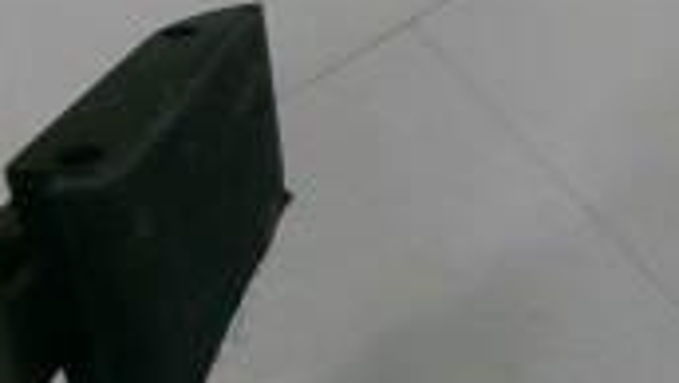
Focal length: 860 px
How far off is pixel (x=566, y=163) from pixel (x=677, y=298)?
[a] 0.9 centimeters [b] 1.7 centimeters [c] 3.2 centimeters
c
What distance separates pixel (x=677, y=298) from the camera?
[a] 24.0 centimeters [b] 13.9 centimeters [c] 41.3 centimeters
b
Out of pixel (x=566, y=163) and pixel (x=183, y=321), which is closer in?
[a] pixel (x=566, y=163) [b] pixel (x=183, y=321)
b
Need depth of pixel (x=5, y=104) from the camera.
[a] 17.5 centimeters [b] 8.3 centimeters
a
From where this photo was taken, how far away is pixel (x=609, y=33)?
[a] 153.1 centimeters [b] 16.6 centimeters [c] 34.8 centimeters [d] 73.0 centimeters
b
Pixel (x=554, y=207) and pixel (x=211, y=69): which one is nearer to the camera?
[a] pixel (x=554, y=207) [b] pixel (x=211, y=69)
b
